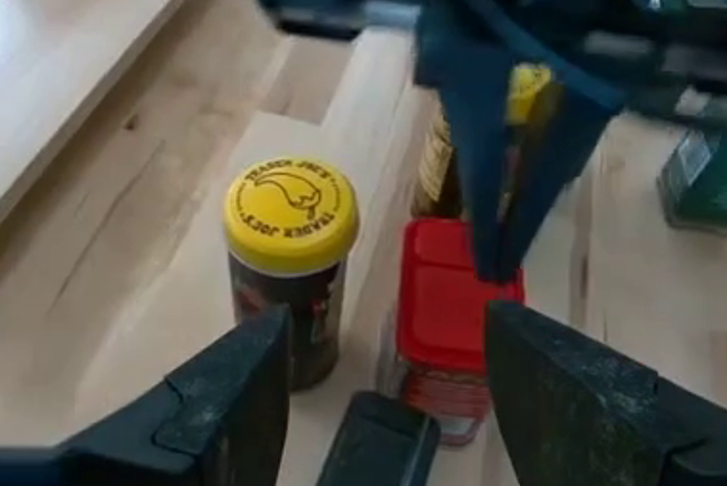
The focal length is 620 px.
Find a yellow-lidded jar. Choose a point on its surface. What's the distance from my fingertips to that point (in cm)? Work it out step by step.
Where the fingertips would meet: pixel (381, 330), depth ≈ 11.0 cm
Yellow-lidded jar: pixel (292, 206), depth ≈ 21.7 cm
Ahead = object depth − fingertip depth = 21.7 − 11.0 = 10.7 cm
Right of the fingertips ≈ -2.1 cm
Down from the fingertips ≈ -2.4 cm
Total distance = √(ahead² + right² + down²) = √(10.7² + (-2.1)² + (-2.4)²) = 11.2 cm
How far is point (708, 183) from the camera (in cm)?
34.0
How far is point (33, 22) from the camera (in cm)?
39.1
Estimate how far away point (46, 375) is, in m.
0.29
